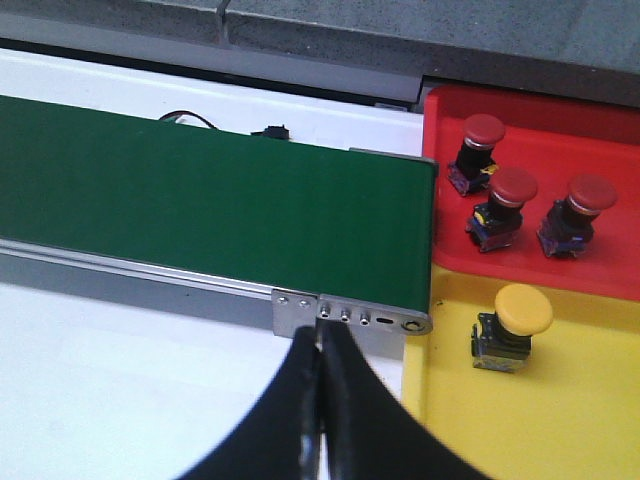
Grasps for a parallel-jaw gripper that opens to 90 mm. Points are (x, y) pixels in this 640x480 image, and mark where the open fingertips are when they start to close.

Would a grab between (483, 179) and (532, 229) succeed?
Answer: Yes

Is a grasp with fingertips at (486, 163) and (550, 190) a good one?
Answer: No

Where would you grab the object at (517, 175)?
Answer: [[469, 192], [537, 221]]

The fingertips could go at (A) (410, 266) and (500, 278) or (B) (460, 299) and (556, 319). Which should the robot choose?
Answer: B

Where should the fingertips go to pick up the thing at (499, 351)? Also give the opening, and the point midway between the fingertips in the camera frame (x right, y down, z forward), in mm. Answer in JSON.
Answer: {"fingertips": [[456, 295], [565, 364]], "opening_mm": 84, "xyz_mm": [138, 71, 356]}

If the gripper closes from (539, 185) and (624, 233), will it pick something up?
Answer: Yes

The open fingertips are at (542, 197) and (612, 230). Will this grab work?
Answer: Yes

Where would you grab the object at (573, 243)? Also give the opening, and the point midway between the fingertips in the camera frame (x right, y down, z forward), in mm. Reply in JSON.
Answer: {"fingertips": [[544, 212], [610, 214]], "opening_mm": 57, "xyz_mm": [222, -13, 424]}

